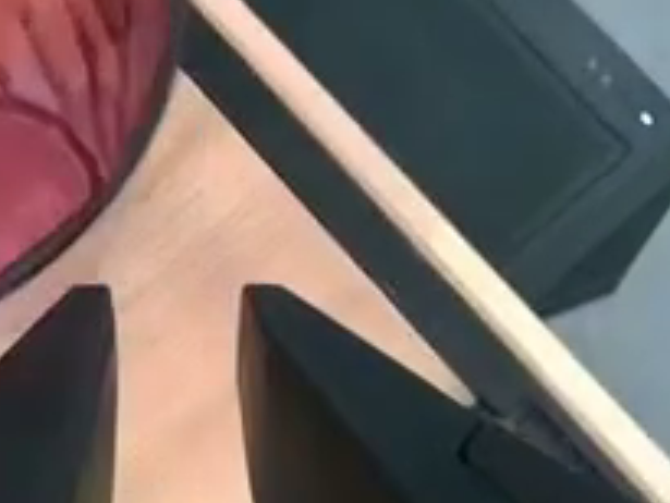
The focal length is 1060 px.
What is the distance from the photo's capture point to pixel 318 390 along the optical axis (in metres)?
0.09

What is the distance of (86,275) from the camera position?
10.93 inches

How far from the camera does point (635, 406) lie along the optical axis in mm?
1511

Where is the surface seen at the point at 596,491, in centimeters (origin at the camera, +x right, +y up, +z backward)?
(1.6, -1.5, -7.3)

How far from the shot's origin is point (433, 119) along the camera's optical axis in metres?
0.89

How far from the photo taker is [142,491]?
0.27 m

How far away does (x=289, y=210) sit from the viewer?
291 millimetres

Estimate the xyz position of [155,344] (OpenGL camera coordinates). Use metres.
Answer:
(-0.048, -0.024, -0.277)

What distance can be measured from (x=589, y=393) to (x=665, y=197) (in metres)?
0.54

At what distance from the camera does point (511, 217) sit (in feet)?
2.93

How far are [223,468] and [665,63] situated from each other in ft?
4.62

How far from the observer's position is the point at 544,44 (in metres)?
0.92

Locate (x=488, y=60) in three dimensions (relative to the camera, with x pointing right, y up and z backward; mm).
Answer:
(121, 159, -907)

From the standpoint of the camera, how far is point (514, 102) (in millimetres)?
907
